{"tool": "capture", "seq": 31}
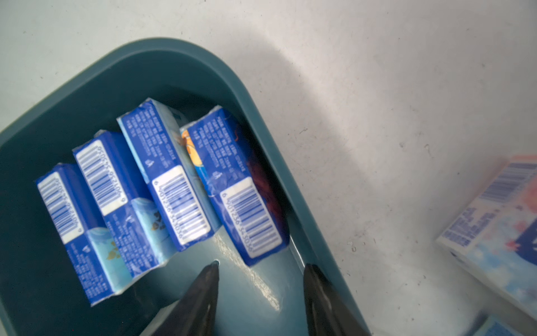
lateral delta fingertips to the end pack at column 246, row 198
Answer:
left: 8 millimetres
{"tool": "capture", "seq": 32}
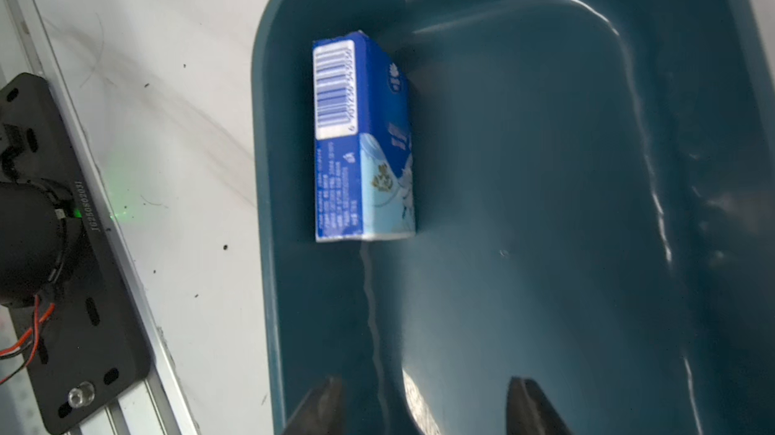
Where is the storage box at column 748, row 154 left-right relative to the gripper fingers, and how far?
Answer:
right: 96 millimetres
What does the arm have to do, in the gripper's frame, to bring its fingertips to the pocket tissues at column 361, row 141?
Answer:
left: 26 millimetres / up: 26 millimetres / forward: 81 millimetres
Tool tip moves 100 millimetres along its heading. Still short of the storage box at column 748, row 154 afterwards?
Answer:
no
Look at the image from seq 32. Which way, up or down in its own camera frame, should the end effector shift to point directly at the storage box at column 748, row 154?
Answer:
up
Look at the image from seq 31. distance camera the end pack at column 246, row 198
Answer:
about 94 millimetres
